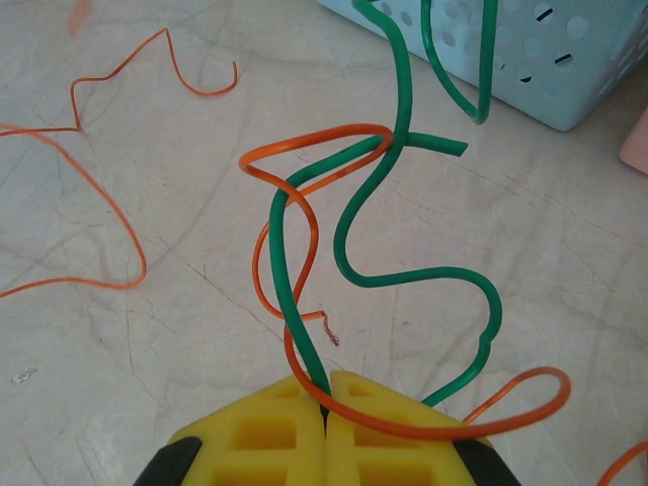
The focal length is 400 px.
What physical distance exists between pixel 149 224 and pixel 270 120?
9.0 cm

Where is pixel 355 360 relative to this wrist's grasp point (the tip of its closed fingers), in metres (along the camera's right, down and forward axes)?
(0.013, 0.011, 0.066)

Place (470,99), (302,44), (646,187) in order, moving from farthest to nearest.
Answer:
(302,44) → (470,99) → (646,187)

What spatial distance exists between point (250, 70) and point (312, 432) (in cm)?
24.4

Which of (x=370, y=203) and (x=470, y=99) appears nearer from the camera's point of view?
(x=370, y=203)

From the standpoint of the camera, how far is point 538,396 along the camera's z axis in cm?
14.2

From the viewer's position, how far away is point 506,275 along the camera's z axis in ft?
0.542

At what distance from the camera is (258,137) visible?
227 mm

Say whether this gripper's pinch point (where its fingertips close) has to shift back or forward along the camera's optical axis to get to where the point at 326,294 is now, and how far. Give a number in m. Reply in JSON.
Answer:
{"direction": "forward", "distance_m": 0.081}

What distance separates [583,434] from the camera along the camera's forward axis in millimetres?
135

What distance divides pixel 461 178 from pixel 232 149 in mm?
125

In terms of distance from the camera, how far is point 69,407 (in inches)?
6.60

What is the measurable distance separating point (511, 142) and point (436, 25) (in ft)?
0.234

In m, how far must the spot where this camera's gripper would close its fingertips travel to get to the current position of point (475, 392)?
0.080

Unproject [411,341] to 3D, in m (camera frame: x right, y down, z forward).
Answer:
(0.037, 0.039, 0.159)

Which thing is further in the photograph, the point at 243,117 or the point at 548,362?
the point at 243,117

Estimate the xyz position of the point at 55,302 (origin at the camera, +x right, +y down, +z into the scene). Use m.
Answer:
(-0.130, 0.029, 0.195)

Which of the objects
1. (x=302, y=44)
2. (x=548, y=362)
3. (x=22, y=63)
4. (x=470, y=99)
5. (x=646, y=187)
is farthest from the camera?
(x=22, y=63)

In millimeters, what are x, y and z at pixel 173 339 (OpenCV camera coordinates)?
(-64, 42, 175)

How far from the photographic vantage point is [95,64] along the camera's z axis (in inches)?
11.38

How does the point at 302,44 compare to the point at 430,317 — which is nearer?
the point at 430,317

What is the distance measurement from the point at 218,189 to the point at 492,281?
5.60 inches

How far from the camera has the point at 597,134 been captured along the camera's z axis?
0.628 feet

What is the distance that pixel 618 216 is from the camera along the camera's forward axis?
0.558ft

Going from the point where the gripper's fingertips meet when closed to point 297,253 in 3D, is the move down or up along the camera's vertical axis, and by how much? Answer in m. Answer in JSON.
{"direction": "up", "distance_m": 0.031}

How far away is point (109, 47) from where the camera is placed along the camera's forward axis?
298 mm

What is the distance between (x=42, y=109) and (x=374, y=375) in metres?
0.283
